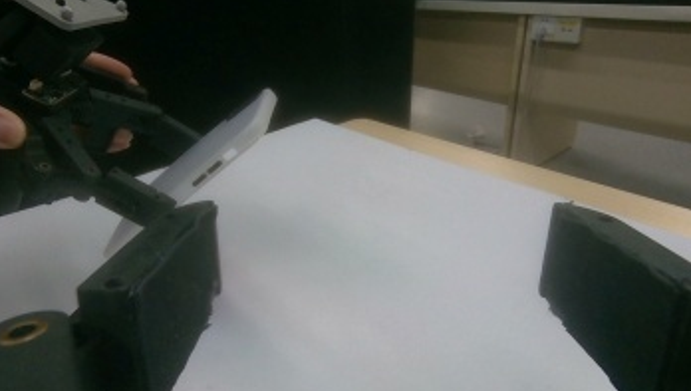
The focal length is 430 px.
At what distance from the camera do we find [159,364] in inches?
2.72

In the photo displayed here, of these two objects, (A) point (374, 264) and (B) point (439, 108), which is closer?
(A) point (374, 264)

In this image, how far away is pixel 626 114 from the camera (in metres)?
1.49

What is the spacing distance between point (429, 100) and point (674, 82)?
5.694ft

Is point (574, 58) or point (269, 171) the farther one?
point (574, 58)

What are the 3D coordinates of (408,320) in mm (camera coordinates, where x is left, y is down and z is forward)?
(-42, 85, 290)

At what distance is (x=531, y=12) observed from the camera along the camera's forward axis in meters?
1.56

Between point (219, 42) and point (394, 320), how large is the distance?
1182 millimetres

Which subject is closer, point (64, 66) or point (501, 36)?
point (64, 66)

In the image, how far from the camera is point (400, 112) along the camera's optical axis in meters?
1.57

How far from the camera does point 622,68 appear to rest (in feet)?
4.72

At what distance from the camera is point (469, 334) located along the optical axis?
0.907ft

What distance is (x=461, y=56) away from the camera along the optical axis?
6.037 feet

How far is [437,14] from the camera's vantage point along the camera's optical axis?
1.85 meters

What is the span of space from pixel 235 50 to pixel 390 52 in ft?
1.74

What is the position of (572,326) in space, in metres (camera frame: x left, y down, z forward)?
(-0.047, 0.027, 0.089)

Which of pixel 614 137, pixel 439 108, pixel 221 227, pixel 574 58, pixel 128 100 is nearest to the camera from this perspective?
pixel 128 100

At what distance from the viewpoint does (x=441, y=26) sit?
1.86 meters

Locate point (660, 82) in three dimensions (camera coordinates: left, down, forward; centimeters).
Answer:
(-100.8, -36.2, 138.4)

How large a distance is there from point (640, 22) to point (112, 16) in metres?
1.59

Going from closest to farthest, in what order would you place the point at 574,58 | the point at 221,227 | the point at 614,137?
1. the point at 221,227
2. the point at 574,58
3. the point at 614,137

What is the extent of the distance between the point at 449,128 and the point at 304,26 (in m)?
1.26

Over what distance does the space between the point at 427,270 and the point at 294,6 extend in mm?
1325
